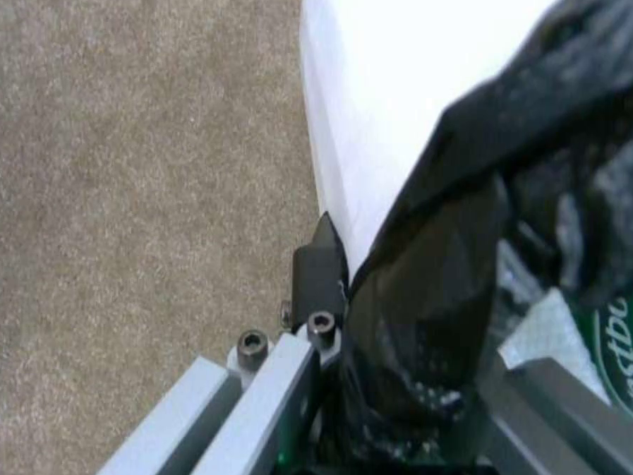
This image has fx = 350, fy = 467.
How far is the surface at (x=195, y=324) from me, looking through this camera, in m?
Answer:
0.327 m.
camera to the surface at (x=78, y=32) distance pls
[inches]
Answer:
11.8 in.
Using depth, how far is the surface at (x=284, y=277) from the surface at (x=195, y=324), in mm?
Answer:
99 mm.
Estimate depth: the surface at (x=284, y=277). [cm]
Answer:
37.5 cm.
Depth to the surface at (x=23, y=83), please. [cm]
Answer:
27.7 cm.
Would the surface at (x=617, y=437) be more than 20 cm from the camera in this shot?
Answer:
No.
